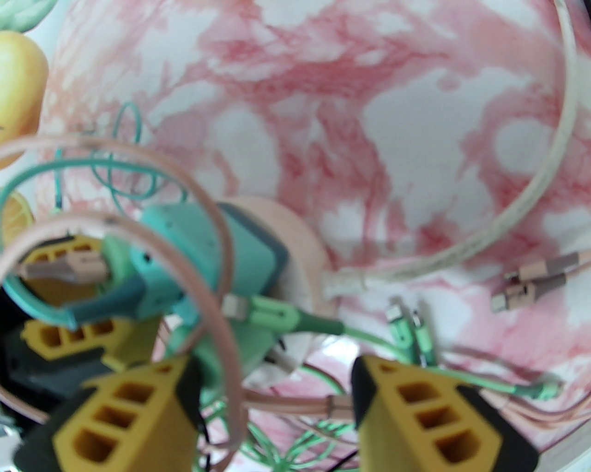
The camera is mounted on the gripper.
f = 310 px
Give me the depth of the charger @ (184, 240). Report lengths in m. Approximately 0.090 meters.
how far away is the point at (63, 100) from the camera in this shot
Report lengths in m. Approximately 0.314 meters.
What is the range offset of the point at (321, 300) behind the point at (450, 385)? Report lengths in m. Approximately 0.071 meters.
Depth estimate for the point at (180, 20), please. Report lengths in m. Approximately 0.179 meters.
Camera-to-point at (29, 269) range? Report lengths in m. Approximately 0.094 meters.
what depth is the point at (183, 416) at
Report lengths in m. Approximately 0.071 meters.
